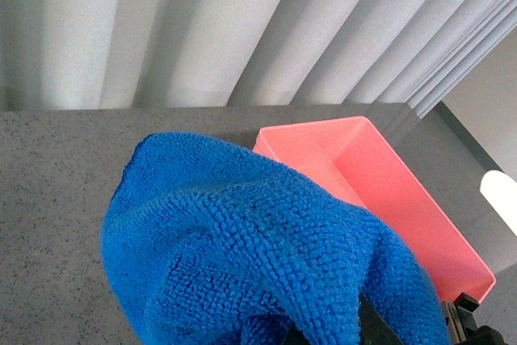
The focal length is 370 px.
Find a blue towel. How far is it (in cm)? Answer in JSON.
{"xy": [228, 249], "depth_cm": 8.6}
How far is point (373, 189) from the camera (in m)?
0.647
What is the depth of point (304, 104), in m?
0.822
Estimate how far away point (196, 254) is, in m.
0.102
